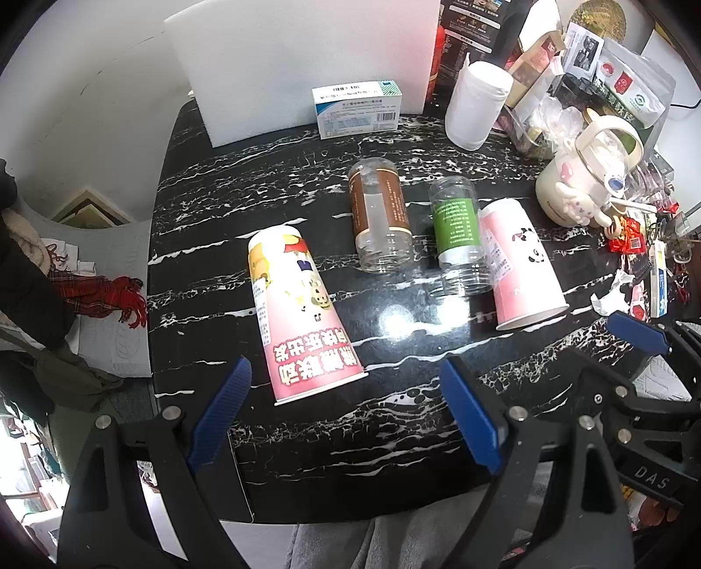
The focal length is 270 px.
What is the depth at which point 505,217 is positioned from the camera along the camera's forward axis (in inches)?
9.93

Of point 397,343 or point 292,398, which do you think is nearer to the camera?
point 292,398

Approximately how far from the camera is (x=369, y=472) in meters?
0.242

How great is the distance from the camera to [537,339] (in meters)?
0.273

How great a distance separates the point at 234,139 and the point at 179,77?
0.899ft

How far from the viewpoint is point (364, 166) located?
0.277 m

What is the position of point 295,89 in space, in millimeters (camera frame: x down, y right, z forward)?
(-274, -72, 311)

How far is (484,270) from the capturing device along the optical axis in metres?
0.245

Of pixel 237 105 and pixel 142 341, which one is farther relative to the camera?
pixel 142 341

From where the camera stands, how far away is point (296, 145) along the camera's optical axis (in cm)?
36.3

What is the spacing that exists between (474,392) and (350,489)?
0.253 meters

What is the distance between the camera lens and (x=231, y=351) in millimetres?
285

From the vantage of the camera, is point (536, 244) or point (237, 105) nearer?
point (536, 244)

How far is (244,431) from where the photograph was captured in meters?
0.259

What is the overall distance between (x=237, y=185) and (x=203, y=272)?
13.3cm

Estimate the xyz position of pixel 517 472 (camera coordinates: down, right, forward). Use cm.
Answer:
(4.9, 4.4, 4.5)

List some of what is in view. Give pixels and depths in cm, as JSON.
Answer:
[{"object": "pink cartoon cup", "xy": [298, 315], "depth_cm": 21.8}, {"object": "black marble table", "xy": [307, 438], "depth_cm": 25.6}, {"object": "green-label jar", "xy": [458, 237], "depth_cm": 25.4}, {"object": "brown-label jar", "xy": [379, 221], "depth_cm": 25.6}, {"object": "pink panda cup", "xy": [519, 267], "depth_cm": 22.7}]

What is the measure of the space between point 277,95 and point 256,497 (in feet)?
1.770
